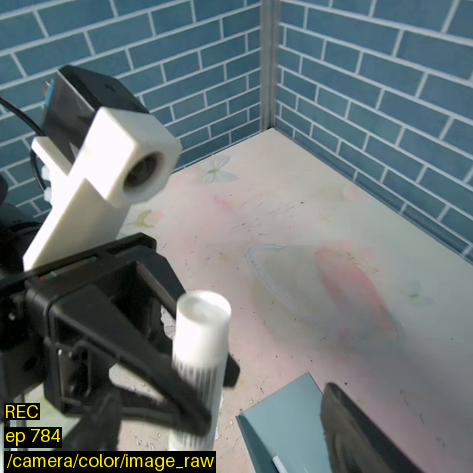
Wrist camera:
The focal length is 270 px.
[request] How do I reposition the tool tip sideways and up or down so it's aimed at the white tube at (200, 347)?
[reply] left 6 millimeters and up 4 millimeters
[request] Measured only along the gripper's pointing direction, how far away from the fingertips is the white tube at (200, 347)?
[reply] around 19 millimeters
